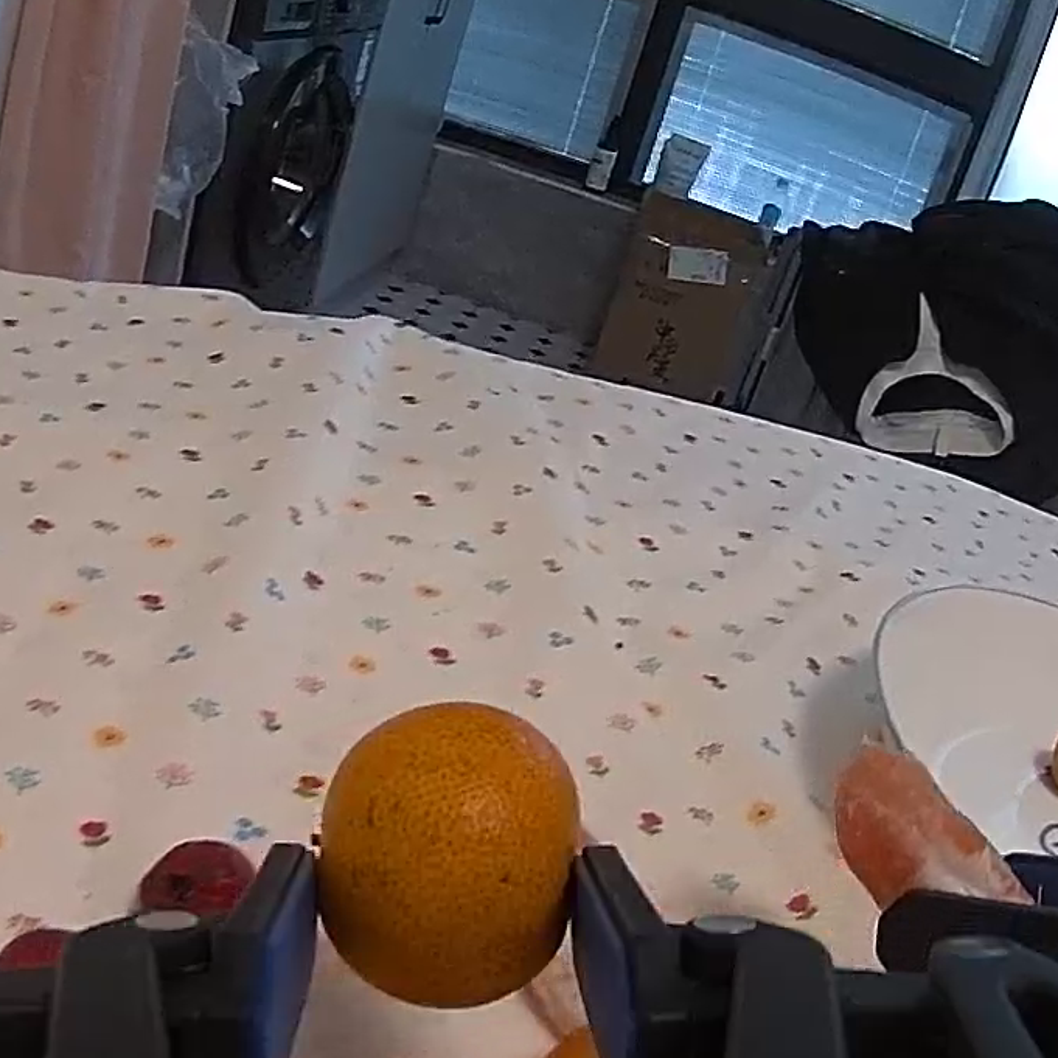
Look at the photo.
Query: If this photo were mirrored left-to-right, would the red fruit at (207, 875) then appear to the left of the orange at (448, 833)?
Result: No.
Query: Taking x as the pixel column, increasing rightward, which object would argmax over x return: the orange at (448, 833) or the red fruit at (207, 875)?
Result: The orange.
